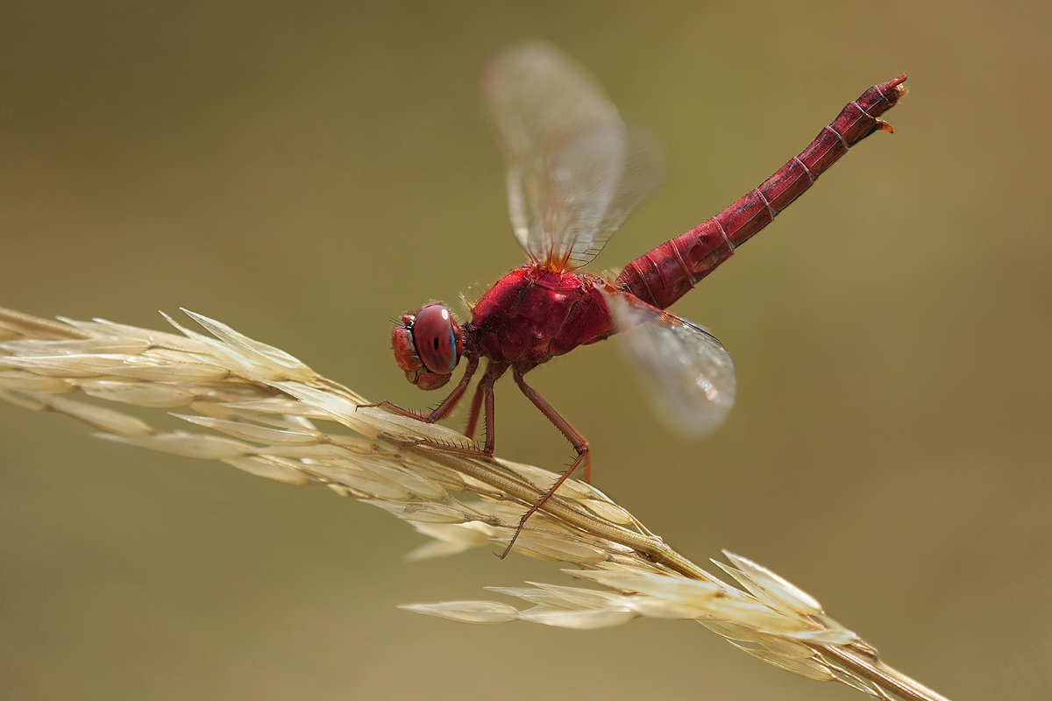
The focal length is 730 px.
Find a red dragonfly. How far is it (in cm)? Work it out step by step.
Location: (572, 228)
Endpoints: (416, 417), (905, 77)
Apparent size = √((905 - 416)² + (417 - 77)²) = 596 px
Actual size ≈ 3.5 cm
Distance = focal length × actual size / apparent size = 730 × 3.5 / 596 = 4.3 cm
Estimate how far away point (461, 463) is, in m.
0.03
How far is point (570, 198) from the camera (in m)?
0.04
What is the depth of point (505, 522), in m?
0.03
